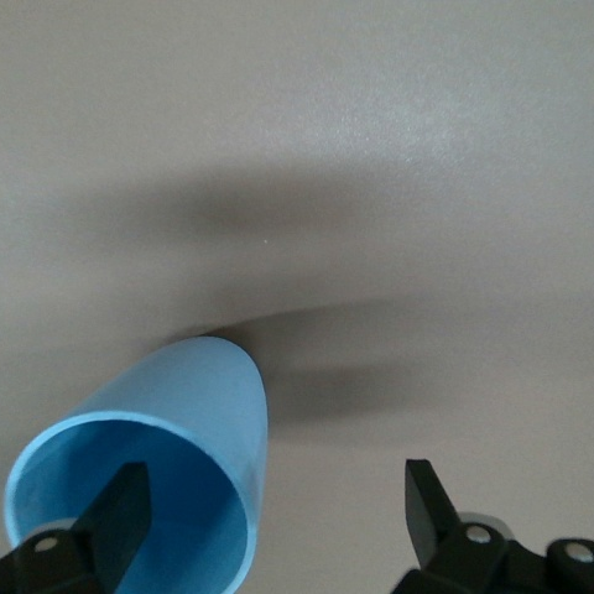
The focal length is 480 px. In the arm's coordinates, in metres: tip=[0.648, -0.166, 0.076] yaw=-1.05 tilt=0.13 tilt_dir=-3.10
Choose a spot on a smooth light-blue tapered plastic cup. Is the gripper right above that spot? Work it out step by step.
Smooth light-blue tapered plastic cup: pixel (183, 413)
Spot straight below the gripper: (296, 376)
Error right in the image ~ -0.026 m
Error up in the image ~ 0.029 m, ignoring height (the point only appears below the landing spot because of the viewpoint)
Image right, in the arm's axes = (cos(yaw), sin(yaw)) = (cos(-1.05), sin(-1.05)) = (0.498, -0.867)
Image up, in the arm's axes = (-sin(yaw), cos(yaw)) = (0.867, 0.498)
Move = error right * image right + error up * image up = -0.026 * (0.498, -0.867) + 0.029 * (0.867, 0.498) = (0.012, 0.037) m
New position = tip + move = (0.648, -0.166) + (0.012, 0.037) = (0.660, -0.129) m
Length of the move = sqrt(0.012**2 + 0.037**2) = 0.039 m
Lined up (within 0.02 m)? 0.039 >= 0.02, so no
